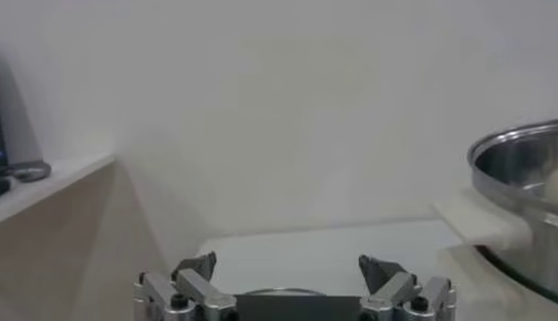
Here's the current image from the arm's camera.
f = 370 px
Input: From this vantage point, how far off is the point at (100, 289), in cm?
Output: approx. 84.1 cm
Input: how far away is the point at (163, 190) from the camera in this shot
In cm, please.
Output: approx. 75.4 cm
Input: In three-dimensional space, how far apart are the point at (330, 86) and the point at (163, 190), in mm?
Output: approx. 398 mm
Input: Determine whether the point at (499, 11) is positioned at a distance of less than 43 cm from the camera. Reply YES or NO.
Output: NO
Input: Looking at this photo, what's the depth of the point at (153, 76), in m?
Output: approx. 0.696 m
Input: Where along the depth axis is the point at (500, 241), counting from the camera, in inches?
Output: approx. 10.4 in
